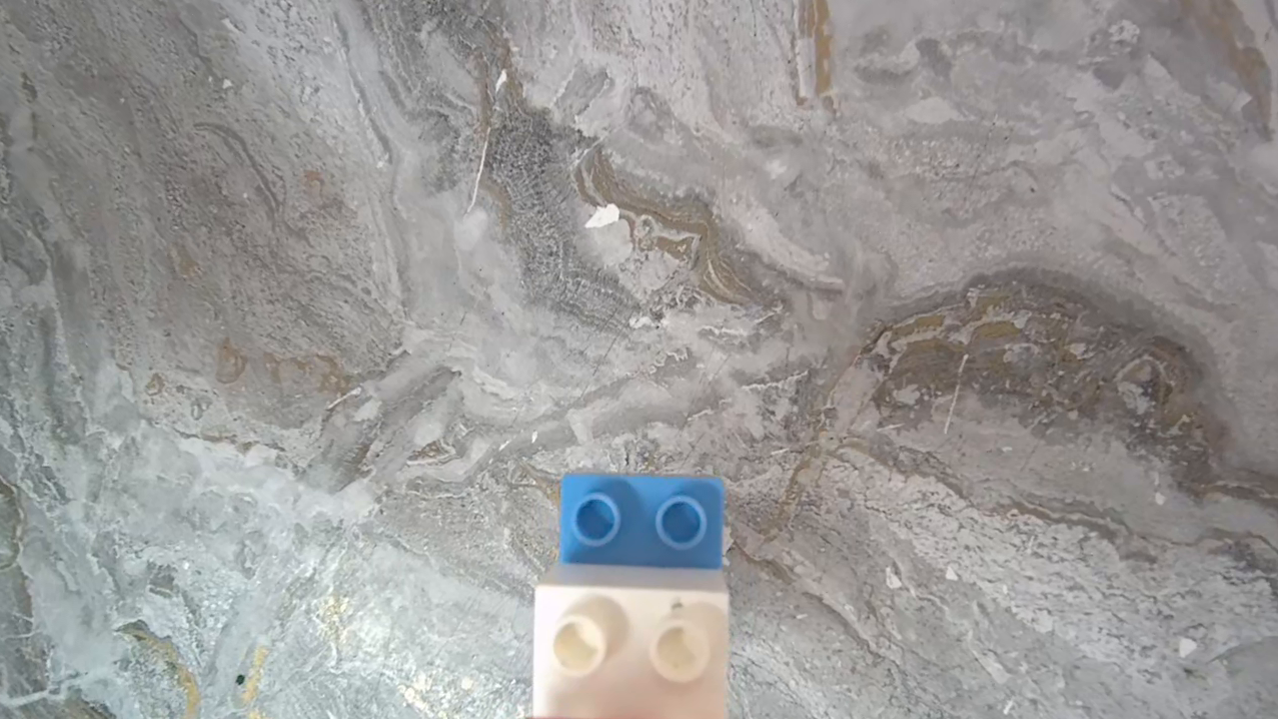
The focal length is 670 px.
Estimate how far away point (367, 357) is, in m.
0.259
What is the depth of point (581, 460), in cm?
24.9
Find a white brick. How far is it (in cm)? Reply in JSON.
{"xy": [629, 625], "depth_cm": 10.3}
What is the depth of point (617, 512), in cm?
11.6
